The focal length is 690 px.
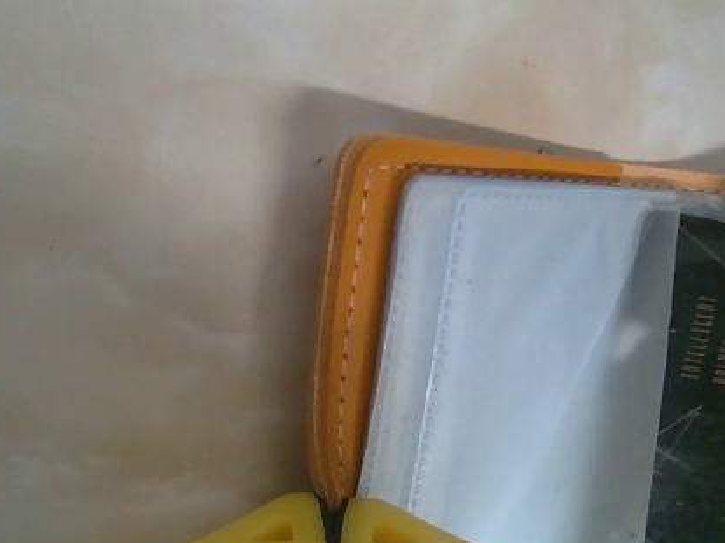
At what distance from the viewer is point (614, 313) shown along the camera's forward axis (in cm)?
11.2

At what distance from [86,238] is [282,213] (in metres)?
0.03

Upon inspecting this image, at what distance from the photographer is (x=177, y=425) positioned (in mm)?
87

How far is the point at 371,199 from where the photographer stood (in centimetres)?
8.5

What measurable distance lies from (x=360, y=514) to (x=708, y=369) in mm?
69

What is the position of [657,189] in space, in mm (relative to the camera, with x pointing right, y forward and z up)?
(46, 110, 13)

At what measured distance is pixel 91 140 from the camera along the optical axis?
0.251ft

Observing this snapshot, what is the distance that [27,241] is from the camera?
75 millimetres

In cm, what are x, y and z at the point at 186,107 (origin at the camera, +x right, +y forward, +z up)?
(-2.1, 8.1, 2.0)

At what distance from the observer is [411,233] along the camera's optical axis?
0.09 meters

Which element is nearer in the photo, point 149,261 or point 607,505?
point 149,261

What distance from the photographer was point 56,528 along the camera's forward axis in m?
0.08

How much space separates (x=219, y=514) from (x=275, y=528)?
0.050 ft

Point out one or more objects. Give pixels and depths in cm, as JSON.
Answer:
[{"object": "card holder", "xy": [355, 297], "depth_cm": 8.6}]

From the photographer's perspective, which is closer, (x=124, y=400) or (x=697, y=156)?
(x=124, y=400)

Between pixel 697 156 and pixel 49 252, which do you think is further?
pixel 697 156

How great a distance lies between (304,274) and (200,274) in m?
0.01

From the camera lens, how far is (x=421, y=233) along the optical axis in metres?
0.09
